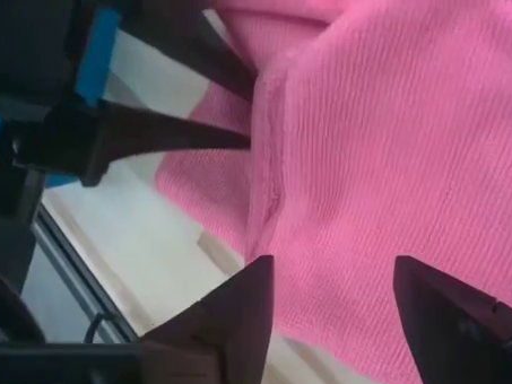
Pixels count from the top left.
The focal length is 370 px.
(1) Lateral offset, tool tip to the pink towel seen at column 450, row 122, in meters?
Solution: 0.045 meters to the right, approximately.
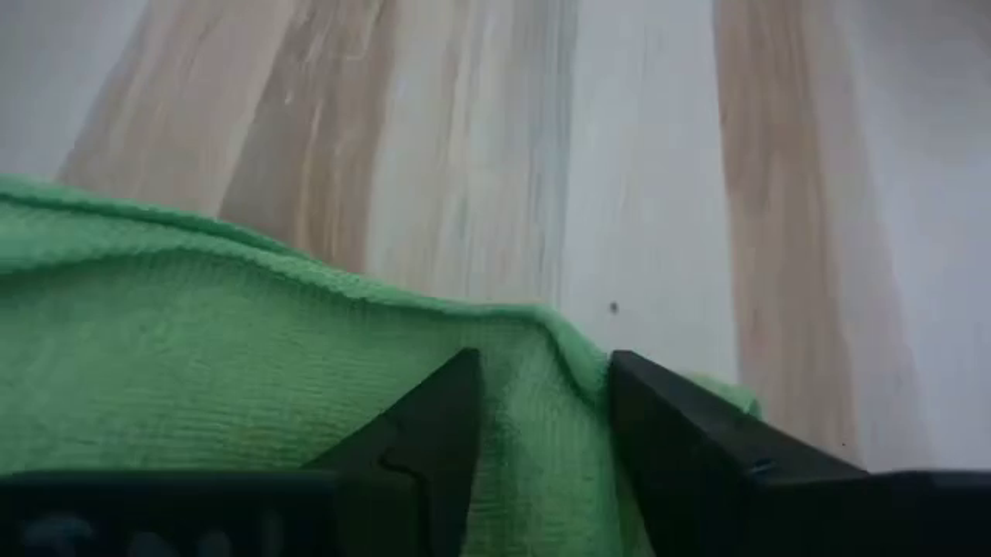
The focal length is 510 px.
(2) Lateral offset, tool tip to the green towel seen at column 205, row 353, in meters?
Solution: 0.073 meters to the left, approximately.
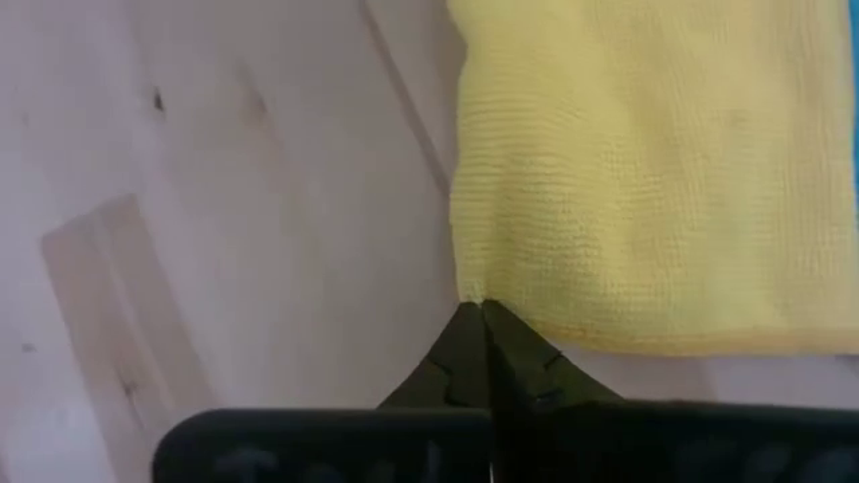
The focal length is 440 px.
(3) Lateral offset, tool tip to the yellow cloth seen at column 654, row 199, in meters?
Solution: 0.042 meters to the right, approximately.
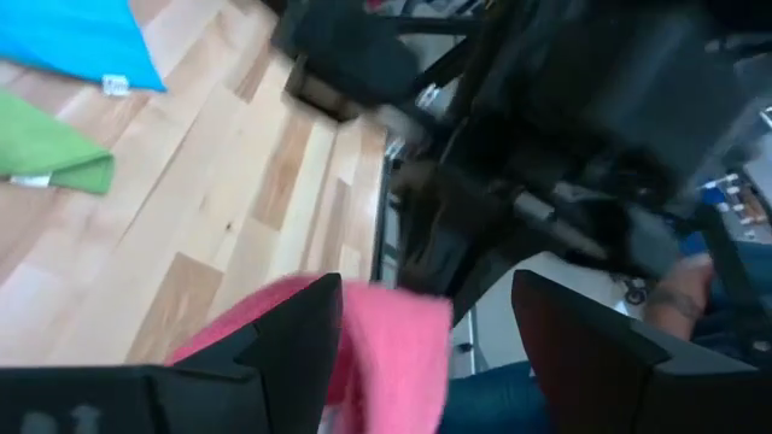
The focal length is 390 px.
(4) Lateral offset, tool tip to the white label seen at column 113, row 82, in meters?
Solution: 0.272 meters to the left, approximately.
